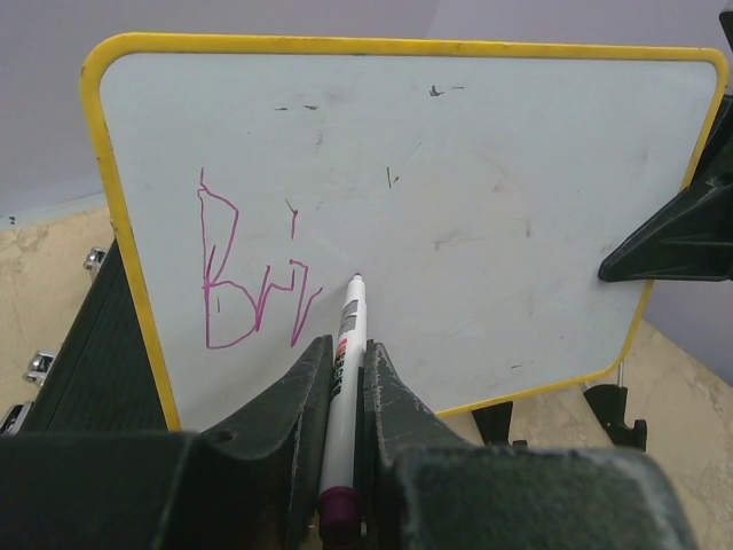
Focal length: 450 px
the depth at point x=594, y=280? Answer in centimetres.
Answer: 26.9cm
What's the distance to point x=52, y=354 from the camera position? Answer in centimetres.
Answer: 27.2cm
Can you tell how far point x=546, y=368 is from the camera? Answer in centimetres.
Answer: 29.3cm
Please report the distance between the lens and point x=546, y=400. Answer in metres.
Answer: 0.449m
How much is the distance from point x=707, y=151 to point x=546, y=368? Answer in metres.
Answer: 0.159m
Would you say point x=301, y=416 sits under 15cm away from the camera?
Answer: Yes
